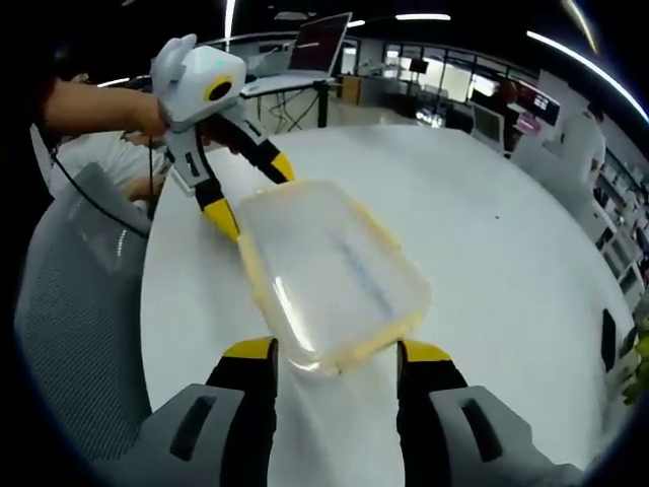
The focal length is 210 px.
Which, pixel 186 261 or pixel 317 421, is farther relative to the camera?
pixel 186 261

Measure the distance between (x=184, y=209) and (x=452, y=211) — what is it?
45.3cm

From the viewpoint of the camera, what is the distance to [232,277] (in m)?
0.217

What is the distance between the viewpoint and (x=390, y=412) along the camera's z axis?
13.5cm

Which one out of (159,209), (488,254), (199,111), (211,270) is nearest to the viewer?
(199,111)

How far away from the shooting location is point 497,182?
0.442m

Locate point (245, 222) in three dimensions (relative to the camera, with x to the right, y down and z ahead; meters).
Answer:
(-0.085, -0.023, 0.195)

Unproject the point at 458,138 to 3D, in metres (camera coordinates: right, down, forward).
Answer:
(0.503, -0.435, 0.675)

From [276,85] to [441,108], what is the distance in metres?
4.646

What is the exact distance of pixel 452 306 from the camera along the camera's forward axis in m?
0.204

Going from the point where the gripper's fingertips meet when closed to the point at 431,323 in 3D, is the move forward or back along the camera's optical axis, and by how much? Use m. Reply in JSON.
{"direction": "forward", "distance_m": 0.064}

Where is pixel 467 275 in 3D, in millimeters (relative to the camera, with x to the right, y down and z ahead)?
(171, 36, 233)

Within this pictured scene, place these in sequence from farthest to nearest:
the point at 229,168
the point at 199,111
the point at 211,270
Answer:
the point at 229,168, the point at 211,270, the point at 199,111

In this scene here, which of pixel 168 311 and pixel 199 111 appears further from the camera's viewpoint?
pixel 168 311

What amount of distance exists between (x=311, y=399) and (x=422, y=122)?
4658 millimetres

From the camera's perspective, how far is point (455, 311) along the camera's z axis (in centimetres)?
20.0

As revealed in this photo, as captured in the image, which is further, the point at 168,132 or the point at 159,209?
the point at 159,209

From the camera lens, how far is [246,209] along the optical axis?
0.661 ft

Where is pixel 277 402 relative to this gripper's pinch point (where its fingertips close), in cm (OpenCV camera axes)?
(-5.7, 7.3, 1.1)

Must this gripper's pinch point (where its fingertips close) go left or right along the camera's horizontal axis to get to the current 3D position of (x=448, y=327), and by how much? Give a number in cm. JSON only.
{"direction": "right", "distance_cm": 10.8}

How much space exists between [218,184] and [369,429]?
0.805 ft

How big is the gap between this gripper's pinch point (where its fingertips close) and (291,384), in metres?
0.079

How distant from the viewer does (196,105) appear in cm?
11.5

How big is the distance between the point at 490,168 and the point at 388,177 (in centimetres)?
41.1

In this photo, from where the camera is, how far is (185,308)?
7.27 inches

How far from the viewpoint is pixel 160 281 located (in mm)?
202

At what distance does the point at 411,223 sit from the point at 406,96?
5.049 metres
